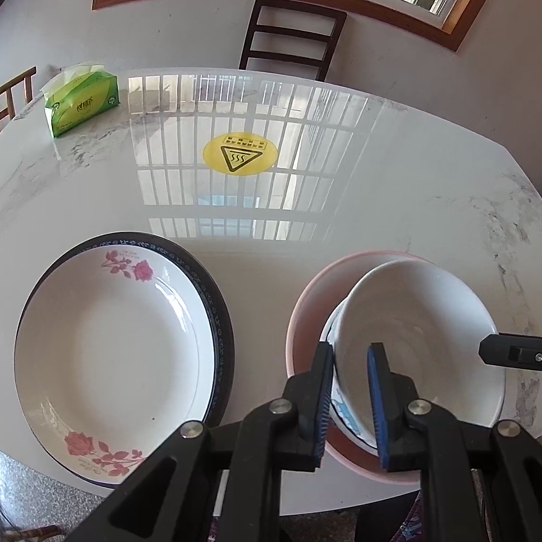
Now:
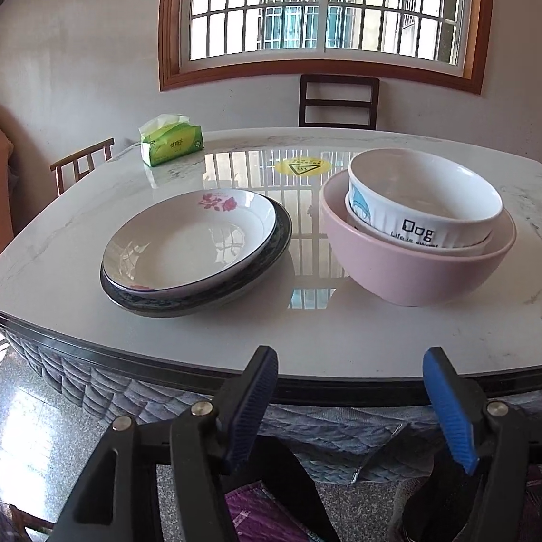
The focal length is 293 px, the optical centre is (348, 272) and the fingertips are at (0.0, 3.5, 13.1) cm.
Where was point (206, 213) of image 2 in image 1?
[115, 281]
